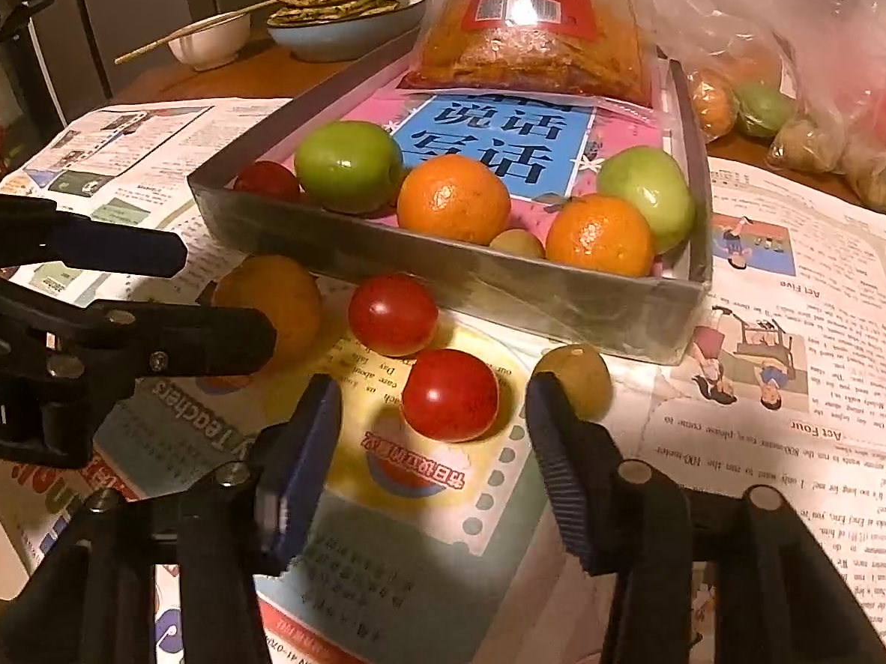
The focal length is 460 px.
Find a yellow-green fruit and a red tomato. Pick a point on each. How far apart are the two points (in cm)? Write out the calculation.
Yellow-green fruit: at (580, 368), depth ≈ 12.7 cm
Red tomato: at (450, 391), depth ≈ 12.6 cm
Offset in the image plane ≈ 3.8 cm
Depth offset = 12.7 - 12.6 = 0.1 cm
Distance = √(offset in the image plane² + depth offset²) = √(3.8² + 0.1²) = 3.8 cm
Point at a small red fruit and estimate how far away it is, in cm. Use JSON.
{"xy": [267, 178], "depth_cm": 19.4}
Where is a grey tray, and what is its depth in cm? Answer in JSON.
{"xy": [626, 317], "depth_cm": 13.9}
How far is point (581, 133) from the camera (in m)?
0.26
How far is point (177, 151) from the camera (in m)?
0.32
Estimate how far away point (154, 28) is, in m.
0.82
